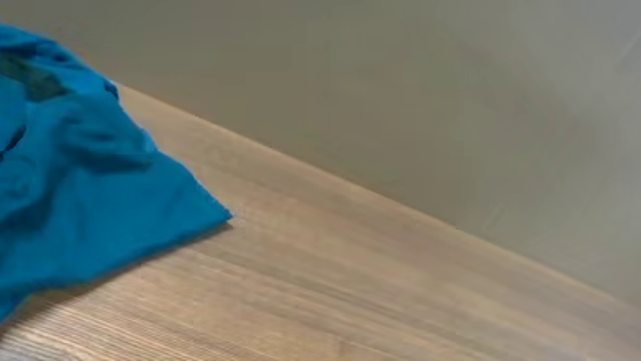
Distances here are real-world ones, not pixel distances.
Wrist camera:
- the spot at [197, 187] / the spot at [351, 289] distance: 16 cm
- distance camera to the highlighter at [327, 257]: not in this picture
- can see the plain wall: yes
